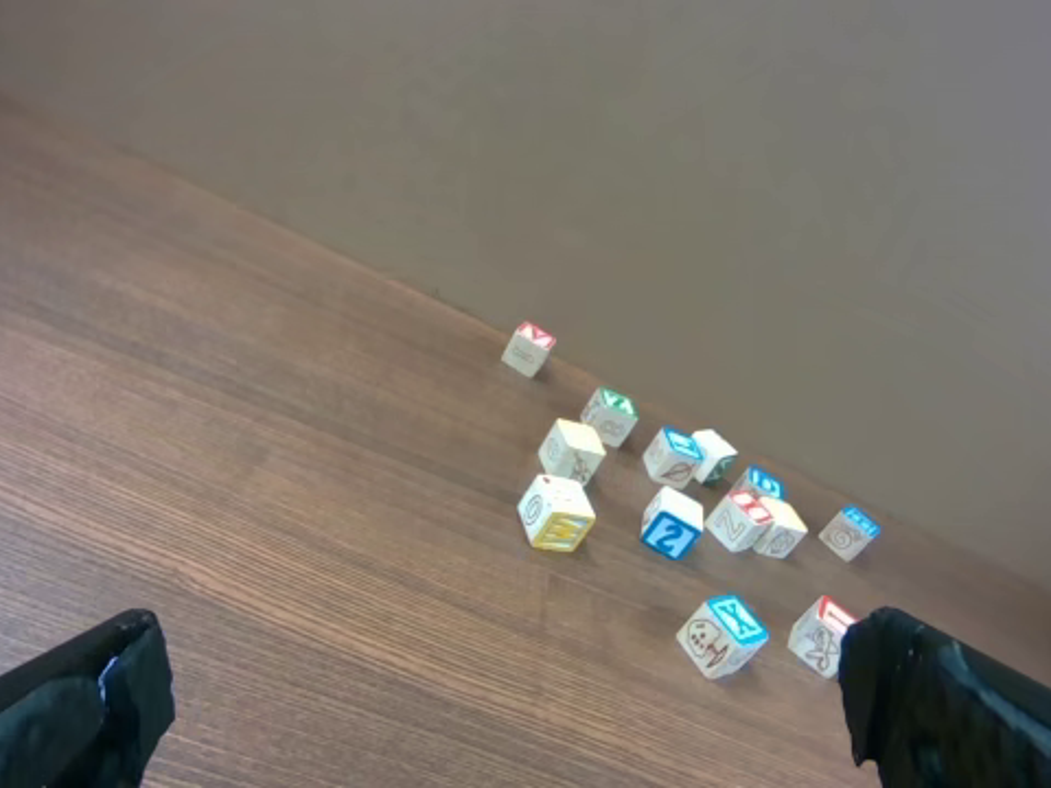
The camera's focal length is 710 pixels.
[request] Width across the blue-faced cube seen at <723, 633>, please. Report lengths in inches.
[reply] 1.6
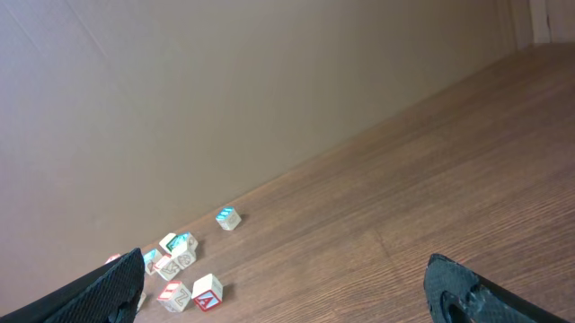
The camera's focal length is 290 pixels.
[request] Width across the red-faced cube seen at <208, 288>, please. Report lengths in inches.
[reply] 1.5
